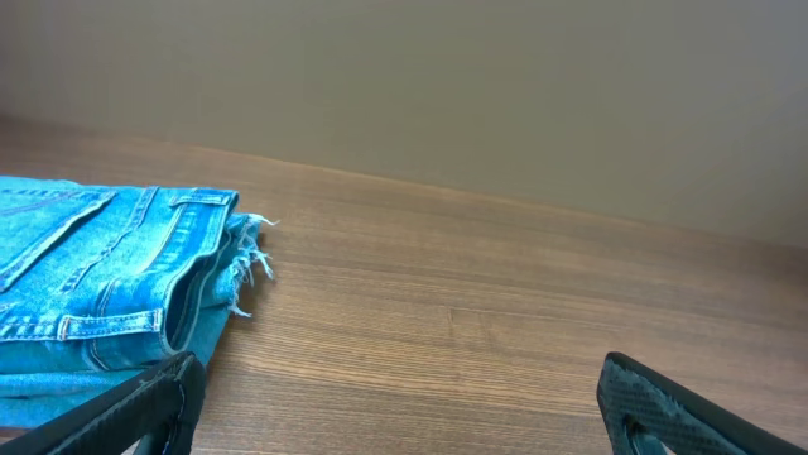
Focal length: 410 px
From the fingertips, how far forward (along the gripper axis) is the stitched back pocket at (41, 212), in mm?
218 mm
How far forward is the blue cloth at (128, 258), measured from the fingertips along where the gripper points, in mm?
180 mm
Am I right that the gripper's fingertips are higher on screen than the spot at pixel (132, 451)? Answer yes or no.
Yes
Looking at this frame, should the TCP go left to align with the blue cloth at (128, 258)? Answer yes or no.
Yes
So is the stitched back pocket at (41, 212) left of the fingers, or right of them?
Left
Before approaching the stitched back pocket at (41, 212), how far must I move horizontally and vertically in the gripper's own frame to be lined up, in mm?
Left by 284 mm, down by 56 mm
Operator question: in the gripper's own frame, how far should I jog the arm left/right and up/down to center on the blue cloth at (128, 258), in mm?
Left by 197 mm, down by 75 mm
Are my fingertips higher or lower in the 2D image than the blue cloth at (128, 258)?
Lower
